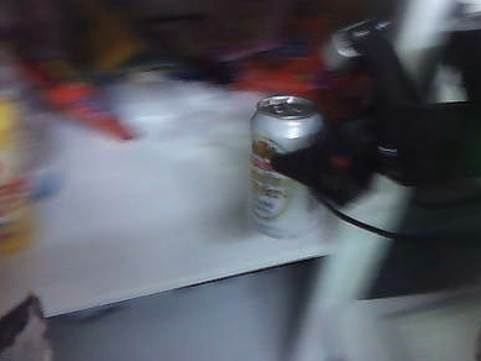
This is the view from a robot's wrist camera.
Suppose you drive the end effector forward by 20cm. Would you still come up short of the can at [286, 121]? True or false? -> true
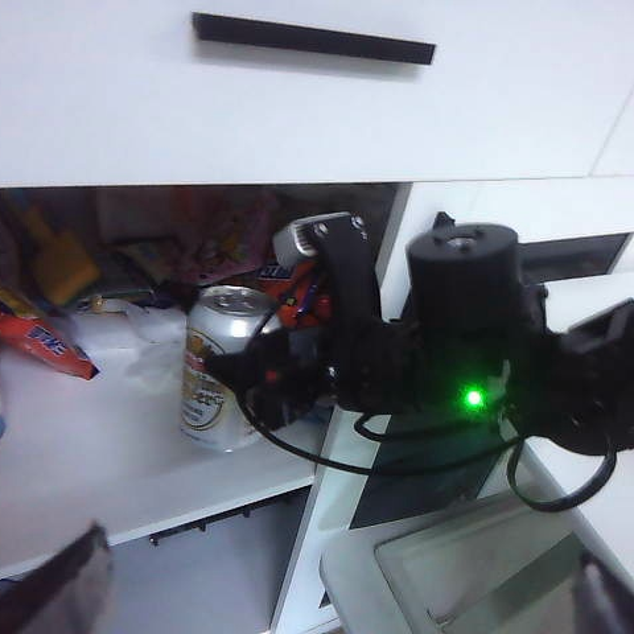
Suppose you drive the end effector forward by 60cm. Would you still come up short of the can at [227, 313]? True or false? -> false
